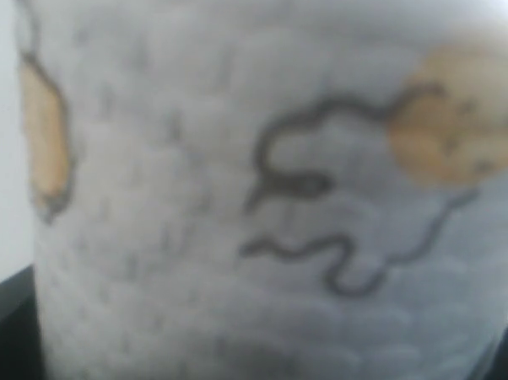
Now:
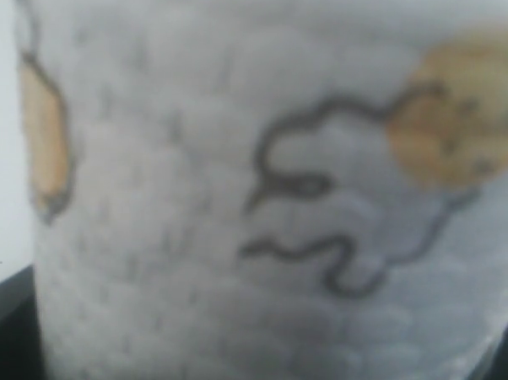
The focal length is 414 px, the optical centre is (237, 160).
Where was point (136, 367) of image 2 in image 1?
on the gripper
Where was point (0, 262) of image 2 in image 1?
out of view
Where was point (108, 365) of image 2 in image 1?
on the gripper
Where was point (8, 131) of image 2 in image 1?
out of view
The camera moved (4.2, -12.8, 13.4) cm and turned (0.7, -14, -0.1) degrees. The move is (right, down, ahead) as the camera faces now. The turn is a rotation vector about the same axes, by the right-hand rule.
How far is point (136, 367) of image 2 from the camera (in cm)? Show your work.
Same point in image 1: it moves with the camera, so can't triangulate
Depth ≈ 5.2 cm
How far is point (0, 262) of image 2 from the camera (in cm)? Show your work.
Same point in image 1: out of view, so can't triangulate
Depth ≈ 32.6 cm
